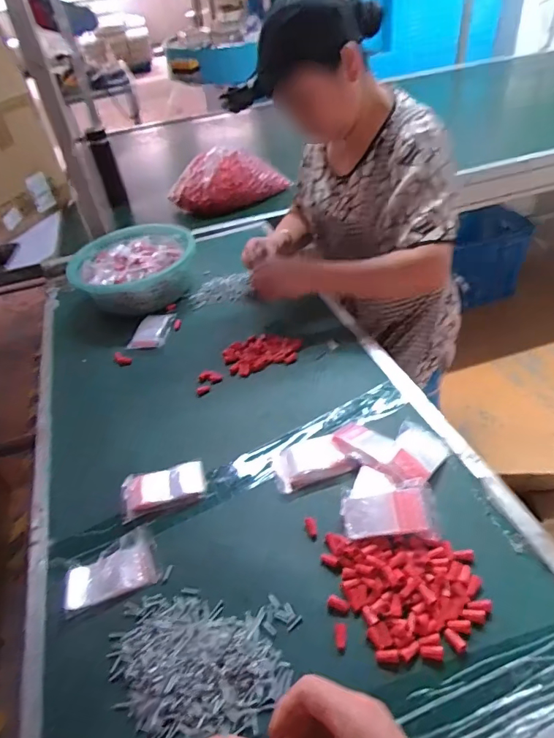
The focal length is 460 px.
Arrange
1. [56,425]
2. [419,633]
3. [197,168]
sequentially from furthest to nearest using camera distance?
1. [197,168]
2. [56,425]
3. [419,633]

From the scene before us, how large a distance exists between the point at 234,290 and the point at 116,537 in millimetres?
614

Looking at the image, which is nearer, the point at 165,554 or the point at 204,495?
the point at 165,554

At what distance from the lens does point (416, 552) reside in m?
0.54

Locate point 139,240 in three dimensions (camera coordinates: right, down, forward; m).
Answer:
(-0.339, -0.317, 1.148)

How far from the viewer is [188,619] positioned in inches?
20.42

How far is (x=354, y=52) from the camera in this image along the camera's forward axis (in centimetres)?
80.1

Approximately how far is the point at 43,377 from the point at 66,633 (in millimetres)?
496

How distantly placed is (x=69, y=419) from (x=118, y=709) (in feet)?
1.58

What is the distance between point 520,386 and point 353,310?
0.92 meters

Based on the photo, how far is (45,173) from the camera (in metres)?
1.56

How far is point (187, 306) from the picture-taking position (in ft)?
3.35

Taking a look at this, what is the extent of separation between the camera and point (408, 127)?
0.85m

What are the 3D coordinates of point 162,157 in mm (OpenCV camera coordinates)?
(-605, -1120, 2456)

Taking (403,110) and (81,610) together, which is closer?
(81,610)

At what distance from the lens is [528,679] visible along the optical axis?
453mm

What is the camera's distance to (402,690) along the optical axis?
0.45m

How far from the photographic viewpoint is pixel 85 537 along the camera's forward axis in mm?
613

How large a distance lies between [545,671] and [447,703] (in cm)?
10.4

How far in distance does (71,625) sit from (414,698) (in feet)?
1.23

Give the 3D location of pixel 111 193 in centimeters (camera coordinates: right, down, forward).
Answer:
(-55.4, -58.9, 155.4)

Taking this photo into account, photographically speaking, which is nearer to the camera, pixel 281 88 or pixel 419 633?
pixel 419 633

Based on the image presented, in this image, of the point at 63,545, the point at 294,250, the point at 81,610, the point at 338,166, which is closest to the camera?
the point at 81,610
